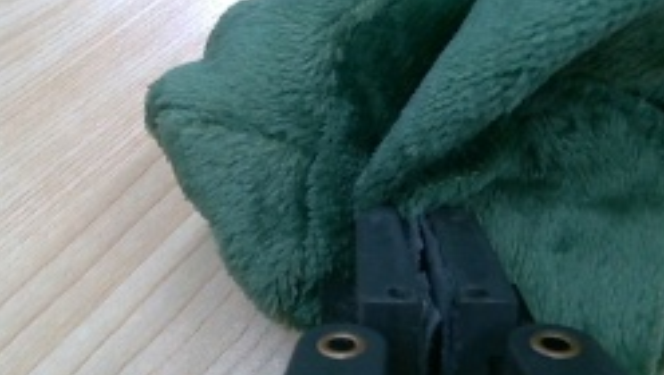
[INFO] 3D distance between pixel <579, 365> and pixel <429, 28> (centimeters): 7
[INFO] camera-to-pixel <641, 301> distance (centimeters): 9
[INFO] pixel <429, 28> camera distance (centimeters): 11
